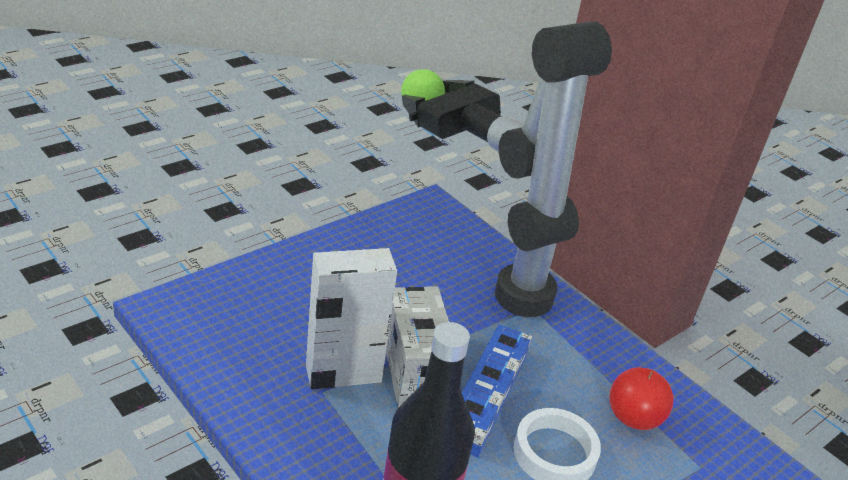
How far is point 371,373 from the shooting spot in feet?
3.618

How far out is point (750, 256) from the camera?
9.626 feet

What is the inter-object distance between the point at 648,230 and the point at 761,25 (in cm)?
62.8

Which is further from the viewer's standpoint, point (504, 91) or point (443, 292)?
point (504, 91)

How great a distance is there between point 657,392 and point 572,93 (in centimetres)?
36.6

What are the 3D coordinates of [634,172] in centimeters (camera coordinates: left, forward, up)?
(-54.8, 237.7, 17.6)

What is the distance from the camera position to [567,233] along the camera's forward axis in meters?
1.186

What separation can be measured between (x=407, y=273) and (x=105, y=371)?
120.9 centimetres

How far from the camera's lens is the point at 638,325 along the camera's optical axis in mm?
2538

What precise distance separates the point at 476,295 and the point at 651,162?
1196 mm

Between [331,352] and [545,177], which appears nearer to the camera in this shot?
[331,352]

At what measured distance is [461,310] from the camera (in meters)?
1.245

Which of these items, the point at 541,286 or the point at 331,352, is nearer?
the point at 331,352

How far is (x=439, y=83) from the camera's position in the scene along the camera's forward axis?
53.91 inches

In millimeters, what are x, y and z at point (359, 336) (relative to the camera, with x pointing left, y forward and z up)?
(75, 1059, -112)

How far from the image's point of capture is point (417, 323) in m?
1.084

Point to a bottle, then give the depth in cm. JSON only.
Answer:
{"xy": [434, 417], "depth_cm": 78.8}

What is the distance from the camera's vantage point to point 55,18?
3525 millimetres
